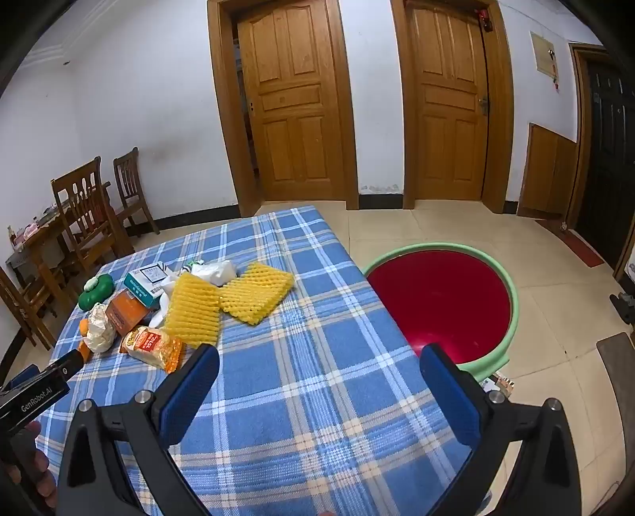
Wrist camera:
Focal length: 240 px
camera-to-netting distance: 27 centimetres
estimated width of the netting: 8 centimetres
